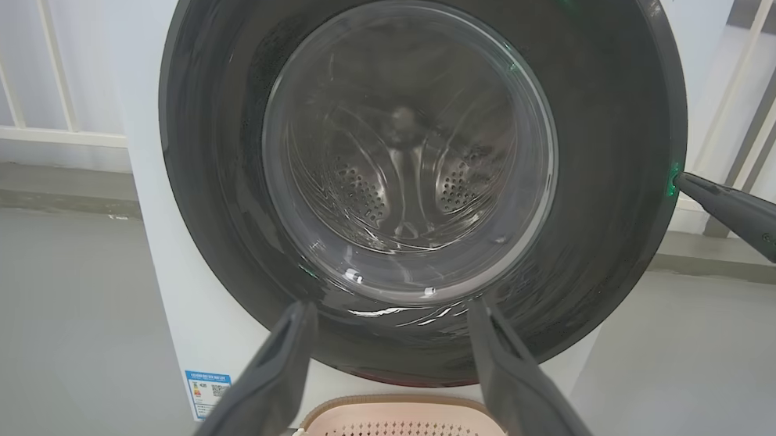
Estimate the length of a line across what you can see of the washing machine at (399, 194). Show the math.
True size ≈ 55.8 cm
Edge pixels: (138, 194), (674, 194)
Size in the image = 674 - 138 = 536 px
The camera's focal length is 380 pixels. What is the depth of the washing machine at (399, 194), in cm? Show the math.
Distance from the camera = focal length * true size / size in the image = 380 * 55.8 / 536 = 39.6 cm
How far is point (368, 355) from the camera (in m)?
0.48
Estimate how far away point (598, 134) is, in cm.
35.6
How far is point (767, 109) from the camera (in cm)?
131.4
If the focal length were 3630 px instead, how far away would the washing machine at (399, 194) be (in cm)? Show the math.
Distance from the camera = focal length * true size / size in the image = 3630 * 55.8 / 536 = 377.9 cm
